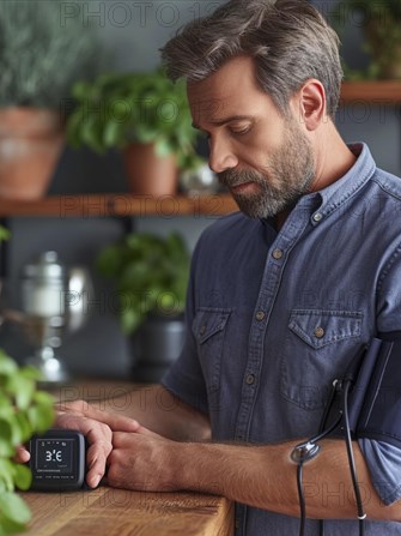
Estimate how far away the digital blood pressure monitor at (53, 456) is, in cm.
132.9
